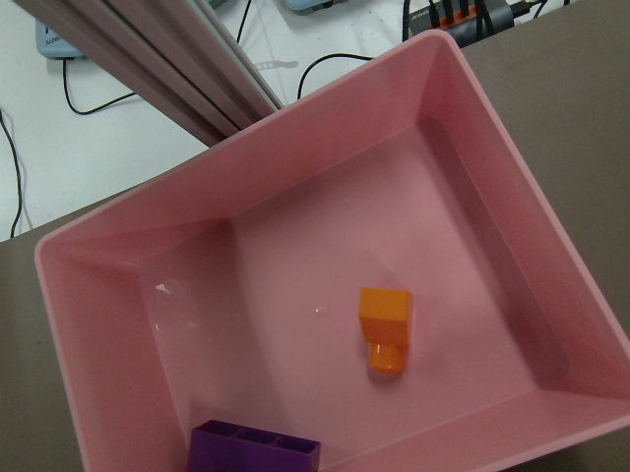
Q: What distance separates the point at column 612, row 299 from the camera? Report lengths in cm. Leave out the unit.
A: 31.6
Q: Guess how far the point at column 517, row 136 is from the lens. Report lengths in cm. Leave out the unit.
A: 35.5
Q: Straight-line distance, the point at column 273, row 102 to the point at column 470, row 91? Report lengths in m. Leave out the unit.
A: 0.142
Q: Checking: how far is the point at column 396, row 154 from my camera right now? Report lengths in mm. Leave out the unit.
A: 376
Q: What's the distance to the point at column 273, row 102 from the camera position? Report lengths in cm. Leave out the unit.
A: 34.1
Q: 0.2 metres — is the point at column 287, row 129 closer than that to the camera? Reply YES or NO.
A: NO
